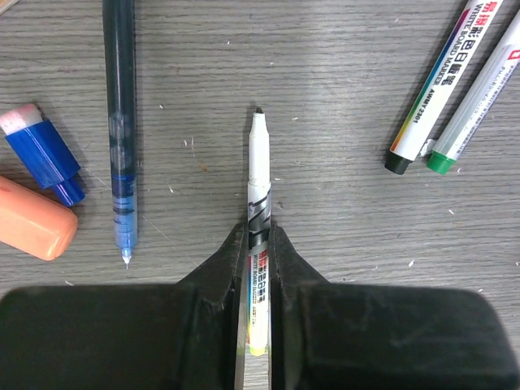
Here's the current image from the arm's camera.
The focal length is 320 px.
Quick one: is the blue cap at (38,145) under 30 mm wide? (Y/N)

Y

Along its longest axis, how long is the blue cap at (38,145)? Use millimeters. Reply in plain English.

The estimate for the length of the blue cap at (38,145) is 33 mm.

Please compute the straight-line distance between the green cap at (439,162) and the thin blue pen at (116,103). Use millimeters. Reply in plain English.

Straight-line distance, the green cap at (439,162) to the thin blue pen at (116,103): 133 mm.

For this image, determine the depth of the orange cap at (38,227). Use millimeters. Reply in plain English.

The estimated depth of the orange cap at (38,227) from the camera is 124 mm.

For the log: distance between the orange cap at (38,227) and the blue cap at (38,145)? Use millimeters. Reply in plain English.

The real-world distance between the orange cap at (38,227) and the blue cap at (38,145) is approximately 32 mm.

